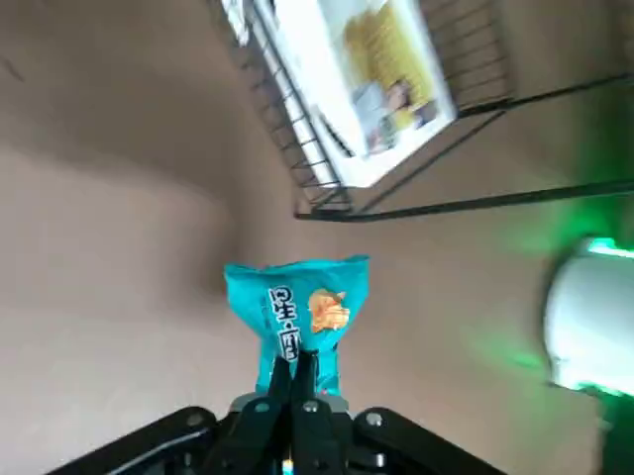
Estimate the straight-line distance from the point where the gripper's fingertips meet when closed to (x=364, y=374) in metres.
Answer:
0.17

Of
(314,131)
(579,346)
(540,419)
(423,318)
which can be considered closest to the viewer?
(314,131)

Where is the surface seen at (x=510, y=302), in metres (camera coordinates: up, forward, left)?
(-0.067, 0.405, -0.204)

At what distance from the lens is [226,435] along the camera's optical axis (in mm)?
94

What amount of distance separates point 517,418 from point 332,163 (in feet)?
1.28

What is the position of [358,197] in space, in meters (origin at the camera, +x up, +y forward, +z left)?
(0.031, 0.285, -0.030)

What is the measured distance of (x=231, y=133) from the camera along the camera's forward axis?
0.23m

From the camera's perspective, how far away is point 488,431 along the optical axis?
404 millimetres

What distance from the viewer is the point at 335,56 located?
7.39 inches

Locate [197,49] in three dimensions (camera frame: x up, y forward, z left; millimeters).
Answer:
(108, 218, 69)

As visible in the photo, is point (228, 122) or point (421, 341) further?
point (421, 341)

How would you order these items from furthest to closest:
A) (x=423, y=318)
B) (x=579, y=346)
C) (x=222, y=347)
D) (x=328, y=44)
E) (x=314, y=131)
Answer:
(x=579, y=346), (x=423, y=318), (x=222, y=347), (x=314, y=131), (x=328, y=44)

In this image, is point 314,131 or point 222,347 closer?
point 314,131

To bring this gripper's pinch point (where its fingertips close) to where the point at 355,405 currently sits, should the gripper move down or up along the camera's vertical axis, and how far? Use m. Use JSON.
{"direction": "down", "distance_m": 0.077}

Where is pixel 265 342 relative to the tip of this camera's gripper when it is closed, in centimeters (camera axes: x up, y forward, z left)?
(1.6, -1.2, 1.1)

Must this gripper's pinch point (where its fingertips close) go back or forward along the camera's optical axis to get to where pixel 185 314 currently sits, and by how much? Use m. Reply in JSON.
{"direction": "forward", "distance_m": 0.071}

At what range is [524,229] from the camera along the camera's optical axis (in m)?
0.41

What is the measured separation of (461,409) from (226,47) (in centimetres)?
37.3

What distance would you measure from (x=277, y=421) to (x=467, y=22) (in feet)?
1.18

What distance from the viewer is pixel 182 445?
0.10 m

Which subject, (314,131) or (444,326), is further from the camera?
(444,326)

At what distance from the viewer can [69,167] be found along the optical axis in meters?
0.19

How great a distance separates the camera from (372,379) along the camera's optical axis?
12.20 inches

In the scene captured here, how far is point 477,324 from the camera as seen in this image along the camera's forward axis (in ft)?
1.24

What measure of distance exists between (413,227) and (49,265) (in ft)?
0.82

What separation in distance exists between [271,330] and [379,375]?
0.20 m

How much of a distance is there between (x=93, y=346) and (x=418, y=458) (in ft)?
0.61
